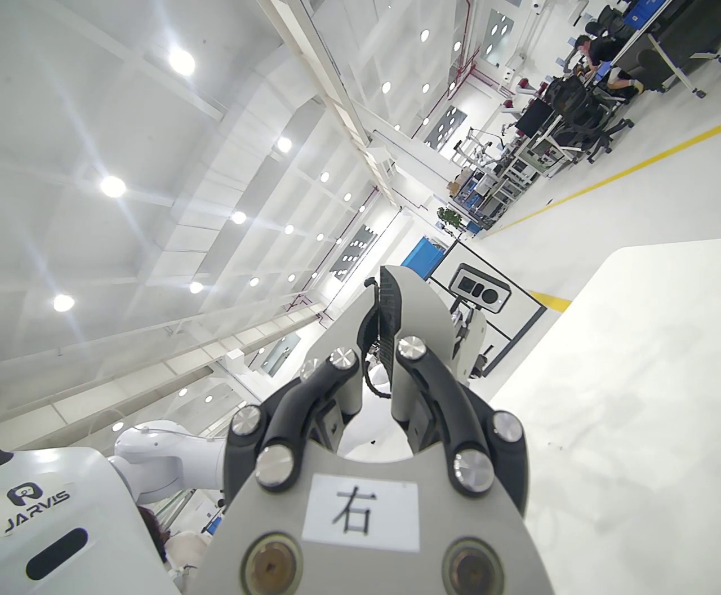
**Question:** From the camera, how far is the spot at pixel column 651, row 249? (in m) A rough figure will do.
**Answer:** roughly 0.4 meters

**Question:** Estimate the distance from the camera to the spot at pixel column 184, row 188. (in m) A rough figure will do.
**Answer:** roughly 2.9 meters

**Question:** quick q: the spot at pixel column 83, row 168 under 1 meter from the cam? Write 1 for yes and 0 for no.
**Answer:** 0

